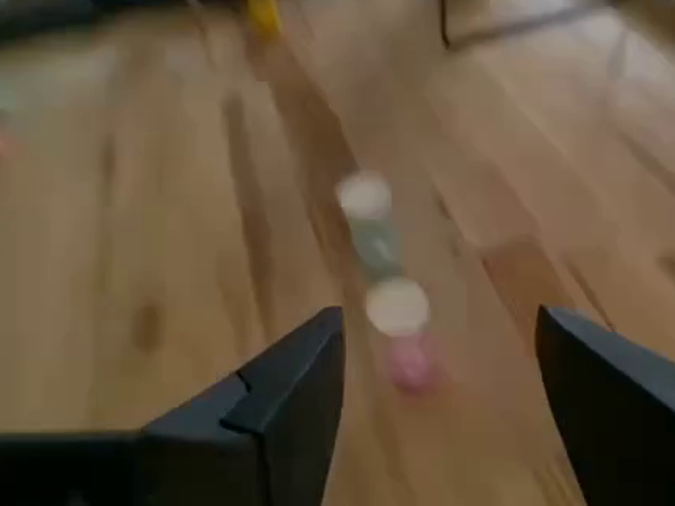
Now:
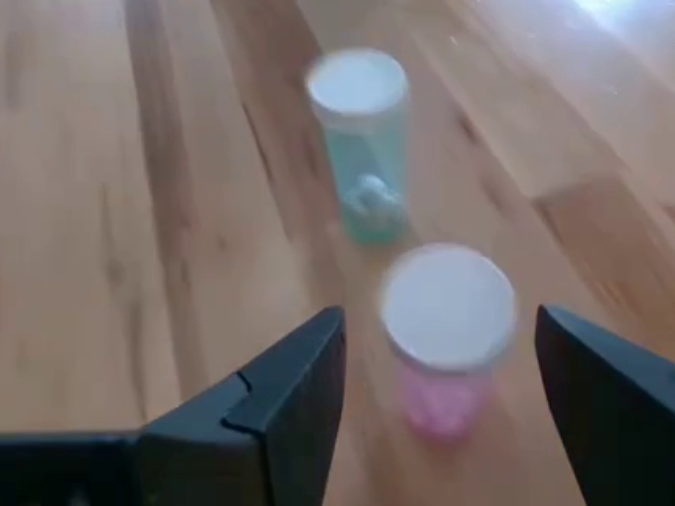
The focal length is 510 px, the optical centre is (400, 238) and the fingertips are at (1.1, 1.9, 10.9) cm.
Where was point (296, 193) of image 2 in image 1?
[334, 249]
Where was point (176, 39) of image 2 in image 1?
[259, 153]
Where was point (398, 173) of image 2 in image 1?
[394, 239]
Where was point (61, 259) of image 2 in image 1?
[197, 289]
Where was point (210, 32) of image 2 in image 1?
[283, 149]
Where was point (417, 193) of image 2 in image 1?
[405, 251]
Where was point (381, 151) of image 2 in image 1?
[385, 225]
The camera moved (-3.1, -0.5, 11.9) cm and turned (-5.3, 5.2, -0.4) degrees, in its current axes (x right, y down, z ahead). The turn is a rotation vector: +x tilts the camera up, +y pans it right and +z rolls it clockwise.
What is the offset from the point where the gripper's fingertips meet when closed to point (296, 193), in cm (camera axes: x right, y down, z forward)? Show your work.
In image 1: (334, 249)
Lens distortion: small, but there's too little parallax to triangulate reliably
Depth ≈ 19.6 cm
Right of the camera = (x − centre x) × depth ÷ focal length = (296 − 400) × 19.6 ÷ 510 = -4.0 cm
Down from the camera = (y − centre y) × depth ÷ focal length = (193 − 238) × 19.6 ÷ 510 = -1.7 cm
From the fingertips = (right, down, depth) − fingertips = (-4.0, -1.7, 19.6) − (1.1, 1.9, 10.9) = (-5.1, -3.6, 8.7) cm
If I closed now, would that point be between the fingertips? no
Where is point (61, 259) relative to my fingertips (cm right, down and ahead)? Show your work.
In image 1: (197, 289)
Lens distortion: small
Without the rotation = (197, 289) rotated by (5.3, -5.2, 0.4) degrees = (142, 241)
Shift in x = 142 − 61 = 81 px
Pixels from centre = 142 − 400 = -258 px
Depth = (focal length × move right − pixels from centre × move ahead) ÷ shift = (510 × (-3.1) − (-258) × 11.9) ÷ 81 = (-1581 − (-3070.2)) ÷ 81 = 1489.2 ÷ 81 = 18.4 cm
Right of the camera ≈ -12.4 cm
Down from the camera ≈ 0.8 cm
From the fingertips = (right, down, depth) − fingertips = (-12.4, 0.8, 18.4) − (1.1, 1.9, 10.9) = (-13.5, -1.1, 7.5) cm
If I closed now, would that point be between the fingertips? no
